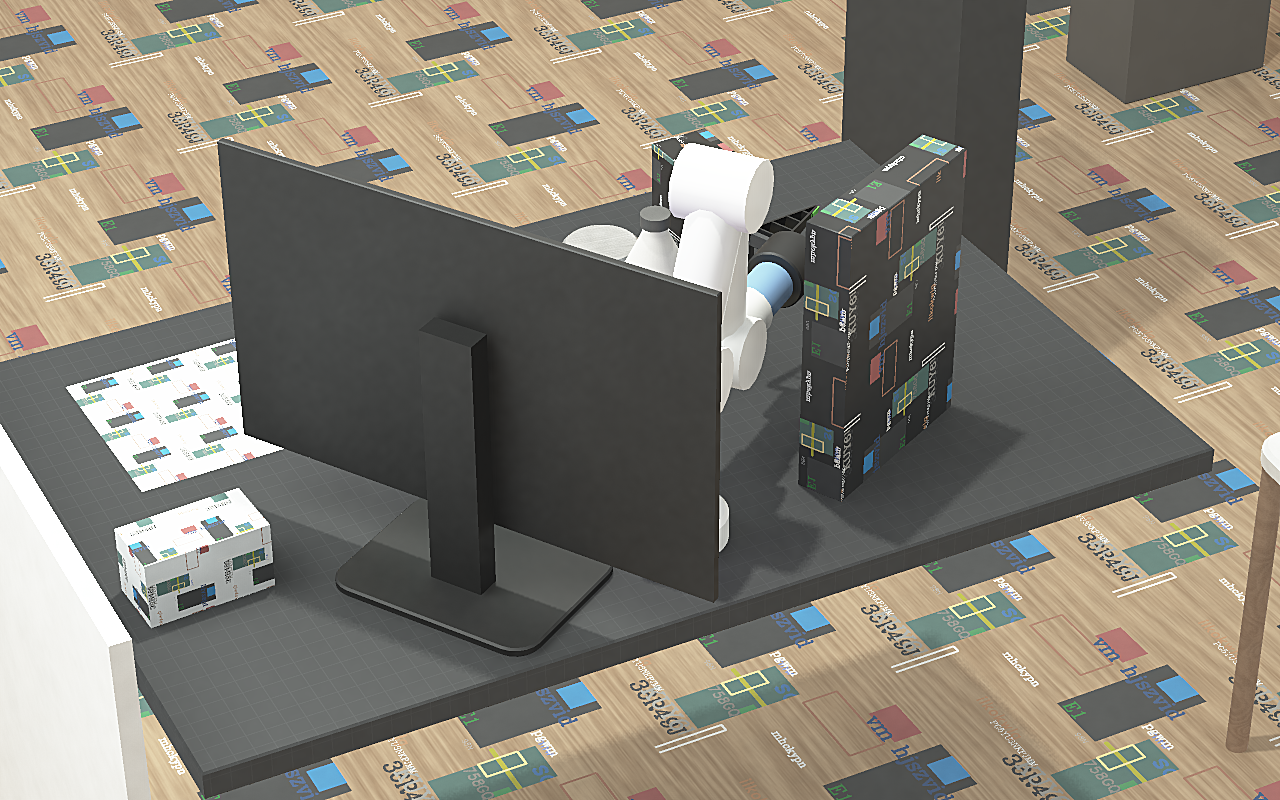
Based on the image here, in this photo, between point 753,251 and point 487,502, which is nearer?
point 487,502

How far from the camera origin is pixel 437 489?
278.8cm

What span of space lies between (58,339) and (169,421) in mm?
1662

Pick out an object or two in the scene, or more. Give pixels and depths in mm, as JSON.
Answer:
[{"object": "box", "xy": [880, 315], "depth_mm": 2899}]

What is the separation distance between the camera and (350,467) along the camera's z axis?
2.88 meters

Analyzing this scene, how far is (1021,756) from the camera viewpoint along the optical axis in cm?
387.4

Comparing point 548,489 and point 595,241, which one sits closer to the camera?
point 548,489

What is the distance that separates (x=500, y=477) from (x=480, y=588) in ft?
0.38

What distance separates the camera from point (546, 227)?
3.39m

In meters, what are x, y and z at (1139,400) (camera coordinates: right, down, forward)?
(0.503, 0.001, 3.107)

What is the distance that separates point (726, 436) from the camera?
3.06m

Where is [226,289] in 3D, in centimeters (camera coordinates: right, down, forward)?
(-64.3, -17.2, 480.5)

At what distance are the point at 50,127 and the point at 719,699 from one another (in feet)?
6.18

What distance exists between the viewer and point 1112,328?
470.2 cm

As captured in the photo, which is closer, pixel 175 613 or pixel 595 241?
pixel 175 613

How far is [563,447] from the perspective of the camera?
271.6cm

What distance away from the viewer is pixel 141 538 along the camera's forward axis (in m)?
2.80

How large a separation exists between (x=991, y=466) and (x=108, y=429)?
87.4 centimetres
